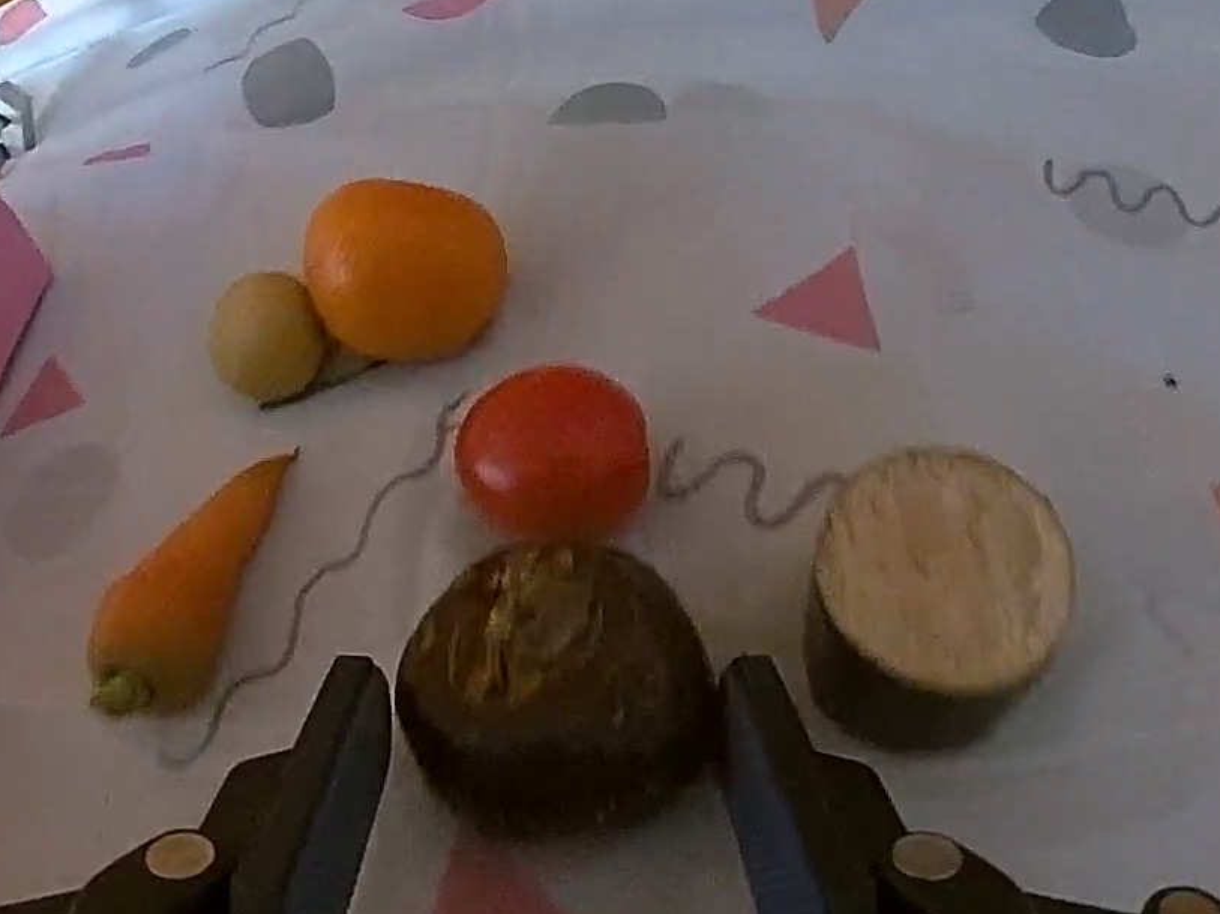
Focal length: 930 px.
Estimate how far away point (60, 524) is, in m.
0.175
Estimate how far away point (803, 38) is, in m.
0.222
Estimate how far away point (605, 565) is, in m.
0.117
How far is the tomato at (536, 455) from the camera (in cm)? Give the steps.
Actual size ≈ 3.1 cm
Edge pixels: (453, 463), (650, 445)
Apparent size = √((650 − 453)² + (463 − 445)²) = 198 px
Depth = focal length × actual size / apparent size = 930 × 3.1 / 198 = 14.6 cm
